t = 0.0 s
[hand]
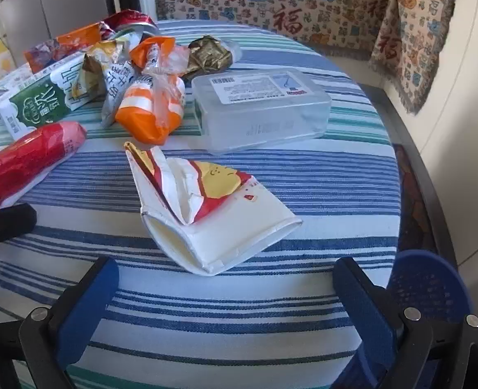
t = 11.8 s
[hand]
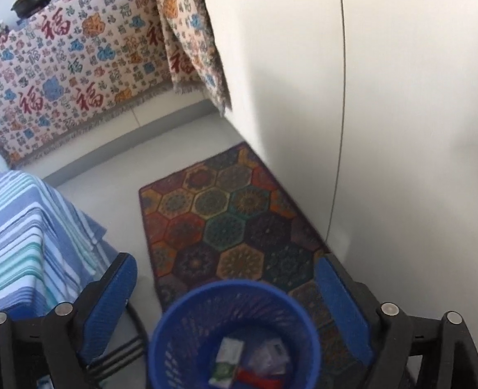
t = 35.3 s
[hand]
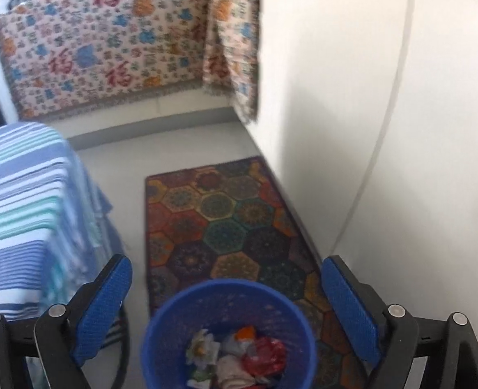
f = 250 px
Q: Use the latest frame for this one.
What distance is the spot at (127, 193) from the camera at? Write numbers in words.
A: eighty-five centimetres
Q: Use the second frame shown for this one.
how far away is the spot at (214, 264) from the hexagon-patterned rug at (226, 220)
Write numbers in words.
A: fifteen centimetres
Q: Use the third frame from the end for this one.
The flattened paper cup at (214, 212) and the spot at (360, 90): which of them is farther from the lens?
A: the spot at (360, 90)
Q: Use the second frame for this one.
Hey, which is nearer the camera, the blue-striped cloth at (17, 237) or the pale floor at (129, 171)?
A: the blue-striped cloth
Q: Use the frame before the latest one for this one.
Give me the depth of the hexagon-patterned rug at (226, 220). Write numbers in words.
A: seventy-six centimetres
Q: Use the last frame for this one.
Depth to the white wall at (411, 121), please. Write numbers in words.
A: twenty-six centimetres
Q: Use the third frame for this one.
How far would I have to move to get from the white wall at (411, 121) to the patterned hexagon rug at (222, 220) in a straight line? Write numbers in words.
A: sixty-one centimetres
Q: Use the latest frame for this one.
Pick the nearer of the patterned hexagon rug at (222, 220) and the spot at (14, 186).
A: the spot at (14, 186)
